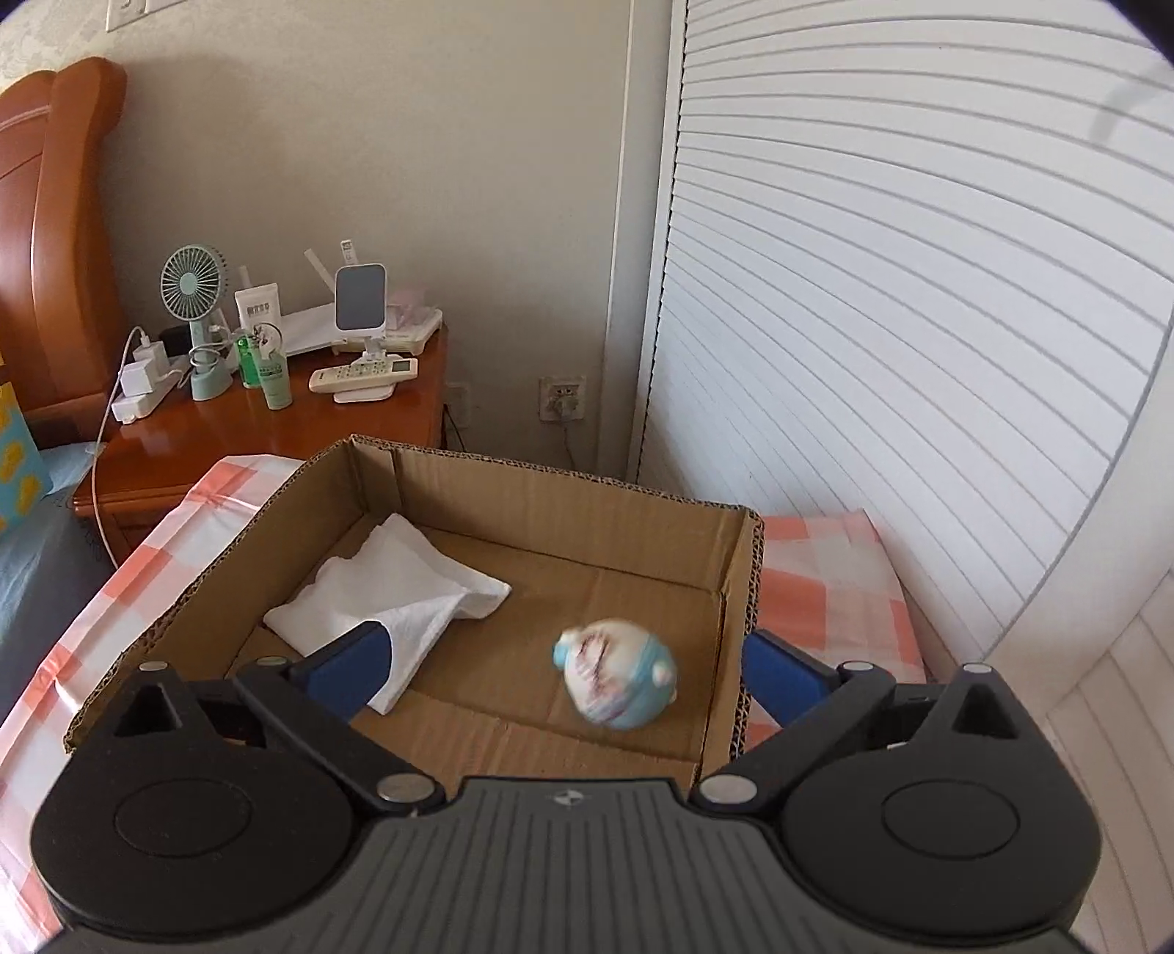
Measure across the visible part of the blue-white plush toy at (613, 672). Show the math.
Physical size ≈ 4.4 cm
Opposite edges: (571, 694), (665, 647)
Size in the image = √((665 - 571)² + (694 - 647)²) = 105 px
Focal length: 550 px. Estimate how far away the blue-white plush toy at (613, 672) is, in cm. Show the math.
Depth = focal length × physical size / size in the image = 550 × 4.4 / 105 = 23.0 cm
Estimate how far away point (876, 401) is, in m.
0.36
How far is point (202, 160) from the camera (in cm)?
58.3
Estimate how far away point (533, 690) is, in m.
0.26
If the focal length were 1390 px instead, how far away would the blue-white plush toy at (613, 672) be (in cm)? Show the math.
Depth = focal length × physical size / size in the image = 1390 × 4.4 / 105 = 58.2 cm
